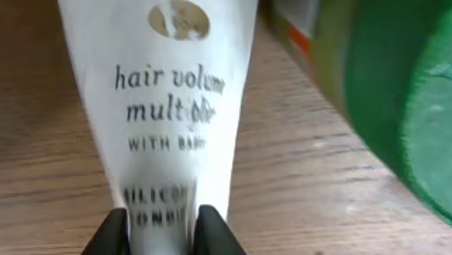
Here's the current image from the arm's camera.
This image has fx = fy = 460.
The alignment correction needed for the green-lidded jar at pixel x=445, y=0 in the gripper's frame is 4.3 cm to the right and 5.1 cm up.
